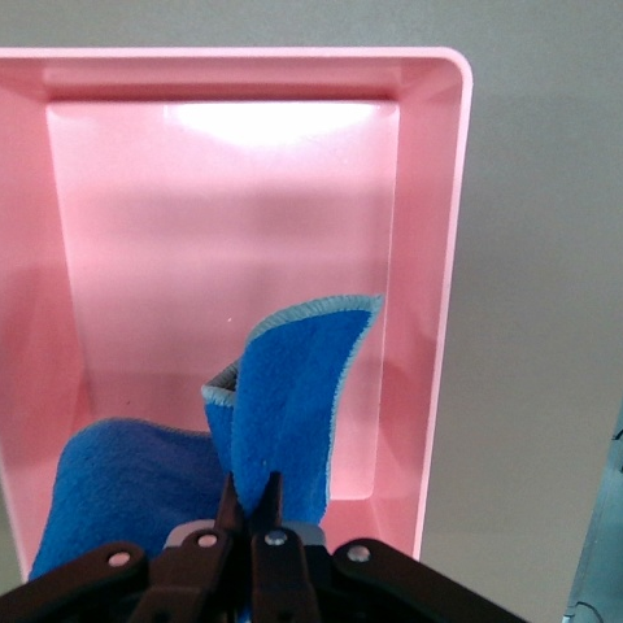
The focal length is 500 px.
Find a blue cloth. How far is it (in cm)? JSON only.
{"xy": [273, 403], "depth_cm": 15.0}
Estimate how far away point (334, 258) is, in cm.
34.4
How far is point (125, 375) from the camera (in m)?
0.372
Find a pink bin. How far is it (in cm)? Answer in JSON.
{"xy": [139, 201], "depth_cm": 33.0}
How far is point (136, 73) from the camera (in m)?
0.248
